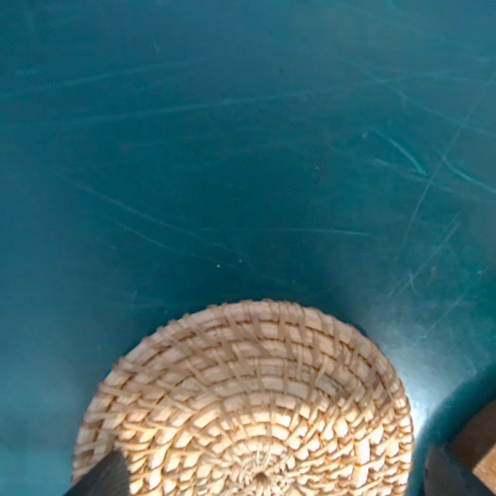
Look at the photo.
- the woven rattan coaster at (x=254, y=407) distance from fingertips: 1cm
